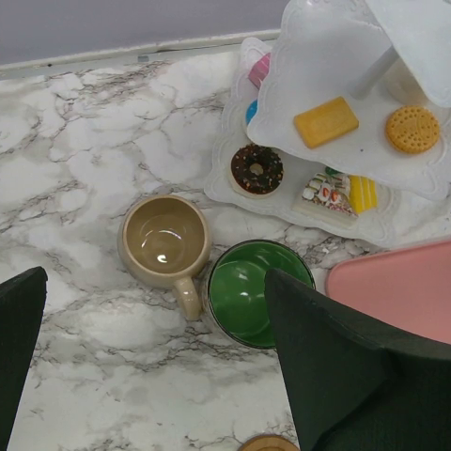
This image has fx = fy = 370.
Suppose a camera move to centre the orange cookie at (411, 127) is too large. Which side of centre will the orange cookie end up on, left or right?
Left.
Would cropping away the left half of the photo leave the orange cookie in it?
Yes.
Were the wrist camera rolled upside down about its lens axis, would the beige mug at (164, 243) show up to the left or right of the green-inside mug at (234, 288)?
Right.
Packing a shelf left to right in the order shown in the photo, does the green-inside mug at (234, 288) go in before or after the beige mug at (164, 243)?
After.
